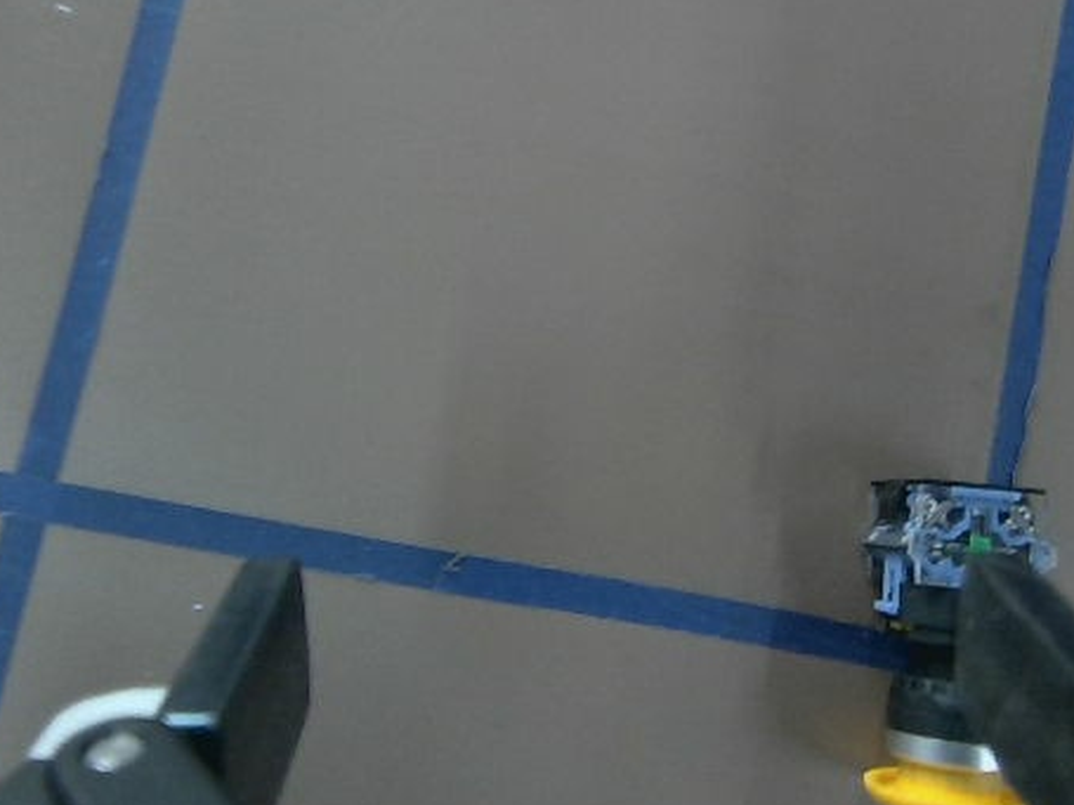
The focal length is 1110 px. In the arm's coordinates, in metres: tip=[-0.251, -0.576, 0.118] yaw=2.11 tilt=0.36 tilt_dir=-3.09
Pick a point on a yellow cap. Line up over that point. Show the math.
Yellow cap: at (959, 799)
Where the gripper would land: (524, 532)
Error right in the picture: about 0.099 m
Error up in the picture: about -0.061 m
Picture right, in the arm's axes = (cos(yaw), sin(yaw)) = (cos(2.11), sin(2.11)) = (-0.513, 0.858)
Picture up, in the arm's axes = (-sin(yaw), cos(yaw)) = (-0.858, -0.513)
Move = error right * picture right + error up * picture up = 0.099 * (-0.513, 0.858) + (-0.061) * (-0.858, -0.513) = (0.002, 0.116) m
Target = tip + move = (-0.251, -0.576) + (0.002, 0.116) = (-0.249, -0.460) m
Length of the move = sqrt(0.002^2 + 0.116^2) = 0.116 m
Lined up already (within 0.02 m)? 0.116 >= 0.02, so no
